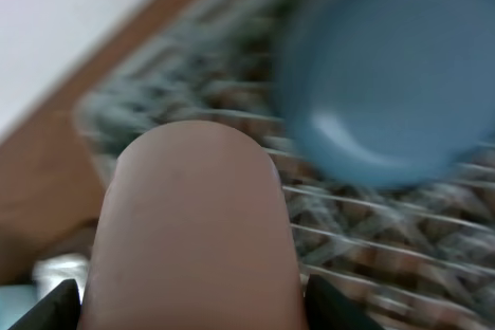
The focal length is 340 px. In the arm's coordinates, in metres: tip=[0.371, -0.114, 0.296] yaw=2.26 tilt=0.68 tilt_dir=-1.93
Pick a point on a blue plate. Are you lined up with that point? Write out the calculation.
Blue plate: at (399, 59)
Where the gripper would land if lowered vertically: (197, 307)
Offset right in the image ≈ 0.084 m
Offset up in the image ≈ 0.146 m
Image right, in the arm's axes = (cos(yaw), sin(yaw)) = (cos(2.26), sin(2.26)) = (-0.636, 0.772)
Image up, in the arm's axes = (-sin(yaw), cos(yaw)) = (-0.772, -0.636)
Move = offset right × image right + offset up × image up = 0.084 × (-0.636, 0.772) + 0.146 × (-0.772, -0.636) = (-0.166, -0.028) m
Goal = tip + move = (0.371, -0.114) + (-0.166, -0.028) = (0.205, -0.142) m
Length of the move = √((-0.166)² + (-0.028)²) = 0.168 m
Lined up (within 0.02 m)? 0.168 ≥ 0.02, so no
